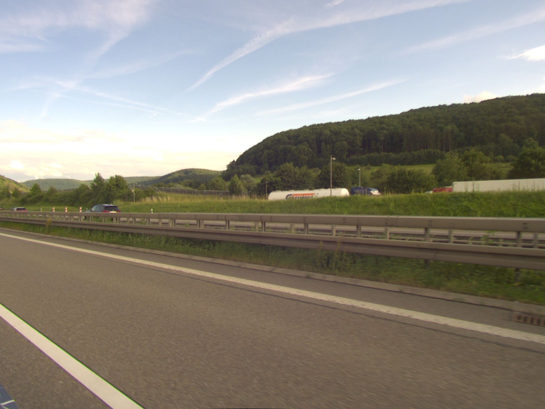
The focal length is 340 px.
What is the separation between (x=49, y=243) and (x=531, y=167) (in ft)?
223

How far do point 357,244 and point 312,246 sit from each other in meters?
1.00

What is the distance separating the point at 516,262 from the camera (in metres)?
5.36

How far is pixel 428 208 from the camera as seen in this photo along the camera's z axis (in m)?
26.0

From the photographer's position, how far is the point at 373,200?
29397 mm

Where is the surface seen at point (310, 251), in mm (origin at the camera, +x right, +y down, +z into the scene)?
(883, 1070, 7991)

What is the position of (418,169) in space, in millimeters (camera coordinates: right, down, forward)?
(26380, -6221, 63636)

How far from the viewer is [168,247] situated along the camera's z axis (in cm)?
1064

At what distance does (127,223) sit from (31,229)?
1070 cm

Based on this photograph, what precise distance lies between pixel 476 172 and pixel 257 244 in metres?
68.4

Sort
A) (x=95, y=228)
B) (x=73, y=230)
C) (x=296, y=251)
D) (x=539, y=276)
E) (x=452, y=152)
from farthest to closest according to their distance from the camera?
(x=452, y=152) > (x=73, y=230) > (x=95, y=228) > (x=296, y=251) > (x=539, y=276)

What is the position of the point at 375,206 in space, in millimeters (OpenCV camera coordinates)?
(8367, 127, 28543)

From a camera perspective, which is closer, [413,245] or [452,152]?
[413,245]

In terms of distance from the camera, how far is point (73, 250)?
37.8ft

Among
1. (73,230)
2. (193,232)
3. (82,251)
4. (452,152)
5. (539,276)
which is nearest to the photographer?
(539,276)

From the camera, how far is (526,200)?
75.6 feet

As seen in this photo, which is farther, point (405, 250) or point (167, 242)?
point (167, 242)

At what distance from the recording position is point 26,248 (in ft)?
39.2

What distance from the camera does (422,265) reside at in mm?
6375

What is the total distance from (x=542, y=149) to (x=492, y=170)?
8.87 meters

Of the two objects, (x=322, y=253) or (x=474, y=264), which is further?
(x=322, y=253)

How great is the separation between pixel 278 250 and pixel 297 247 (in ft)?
1.74

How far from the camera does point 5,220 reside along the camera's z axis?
23.7 meters
